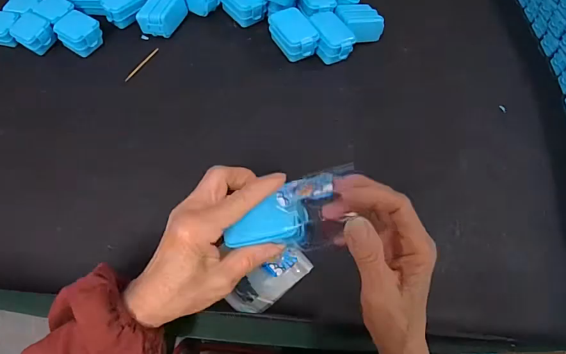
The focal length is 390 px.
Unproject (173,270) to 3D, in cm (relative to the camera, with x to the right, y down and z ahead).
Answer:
(-7.3, 6.2, 25.0)

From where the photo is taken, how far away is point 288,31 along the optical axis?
1.475 ft

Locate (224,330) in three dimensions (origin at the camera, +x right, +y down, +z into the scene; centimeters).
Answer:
(-5.4, 14.6, 35.1)

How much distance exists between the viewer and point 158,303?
0.820 ft

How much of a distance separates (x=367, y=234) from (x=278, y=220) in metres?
0.066

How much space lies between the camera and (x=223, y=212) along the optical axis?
0.260 meters

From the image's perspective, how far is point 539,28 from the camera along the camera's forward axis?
1.930 ft

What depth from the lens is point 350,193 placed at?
26.8cm

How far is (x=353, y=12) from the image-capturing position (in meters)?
0.480

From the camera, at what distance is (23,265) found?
1.079 feet

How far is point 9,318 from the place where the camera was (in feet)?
3.088

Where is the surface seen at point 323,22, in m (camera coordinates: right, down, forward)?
(0.056, -0.194, 0.464)

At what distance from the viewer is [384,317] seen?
0.803 ft

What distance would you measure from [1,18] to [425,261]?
587 mm
